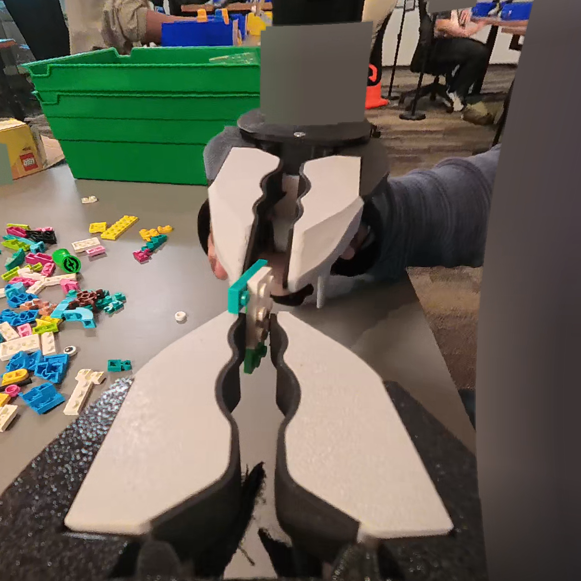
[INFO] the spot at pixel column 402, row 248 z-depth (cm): 32
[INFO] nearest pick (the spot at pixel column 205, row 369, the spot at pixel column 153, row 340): spot at pixel column 205, row 369
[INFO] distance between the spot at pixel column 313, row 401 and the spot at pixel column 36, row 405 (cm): 19
